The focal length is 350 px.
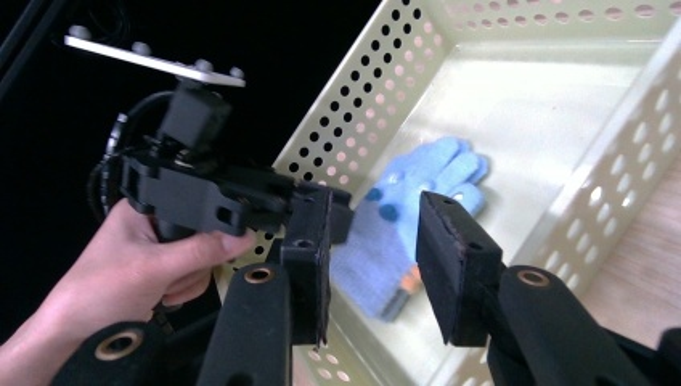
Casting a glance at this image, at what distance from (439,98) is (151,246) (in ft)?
0.817

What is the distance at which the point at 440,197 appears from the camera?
105 mm

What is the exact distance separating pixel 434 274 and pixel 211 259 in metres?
0.165

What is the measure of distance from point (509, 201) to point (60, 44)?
2.573 ft

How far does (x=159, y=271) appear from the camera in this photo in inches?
8.31

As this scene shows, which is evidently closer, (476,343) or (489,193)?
(476,343)

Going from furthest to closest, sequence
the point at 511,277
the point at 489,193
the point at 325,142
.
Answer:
the point at 325,142, the point at 489,193, the point at 511,277

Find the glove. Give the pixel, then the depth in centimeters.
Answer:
(426, 182), 24.5 centimeters

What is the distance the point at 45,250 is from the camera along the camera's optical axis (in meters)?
0.758

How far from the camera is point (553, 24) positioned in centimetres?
23.4

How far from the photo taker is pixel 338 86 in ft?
0.916

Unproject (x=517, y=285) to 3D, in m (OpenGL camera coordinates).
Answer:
(0.033, -0.017, -0.064)

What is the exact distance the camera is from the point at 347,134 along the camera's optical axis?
0.983 ft

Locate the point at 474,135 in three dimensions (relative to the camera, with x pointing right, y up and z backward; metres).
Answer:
(0.100, 0.042, -0.259)

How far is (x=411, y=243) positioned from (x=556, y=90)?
0.138 m

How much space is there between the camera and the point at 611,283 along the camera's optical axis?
6.39 inches

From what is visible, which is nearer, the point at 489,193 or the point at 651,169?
the point at 651,169

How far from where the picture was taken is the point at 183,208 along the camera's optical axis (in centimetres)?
18.8
